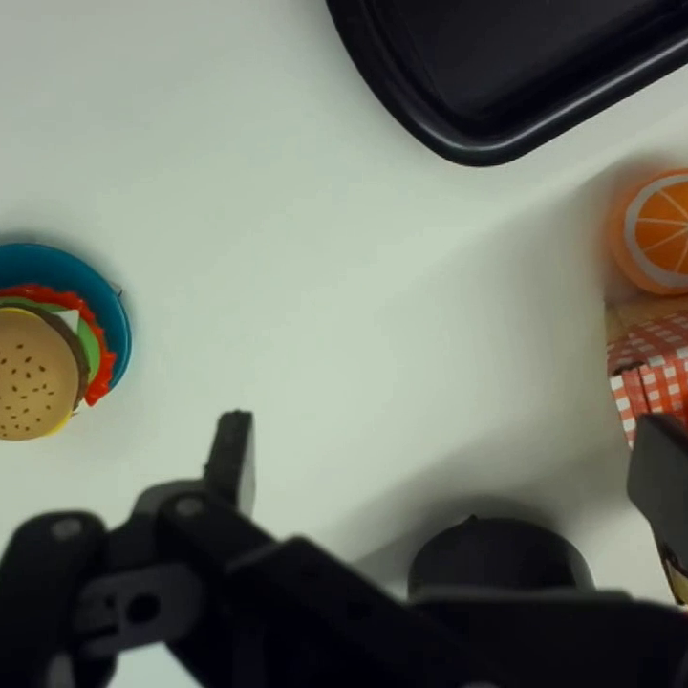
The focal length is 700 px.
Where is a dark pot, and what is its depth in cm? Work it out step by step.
Position in the image: (497, 557)
Endpoints: (413, 560), (575, 549)
Apparent size = sqrt((575 - 413)^2 + (560 - 549)^2) = 162 px
True size: about 9.2 cm
Depth = focal length * true size / apparent size = 700 * 9.2 / 162 = 39.8 cm
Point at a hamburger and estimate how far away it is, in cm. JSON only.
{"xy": [10, 373], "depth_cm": 32.7}
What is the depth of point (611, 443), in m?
0.407
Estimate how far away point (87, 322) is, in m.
0.361
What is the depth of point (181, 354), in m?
0.393
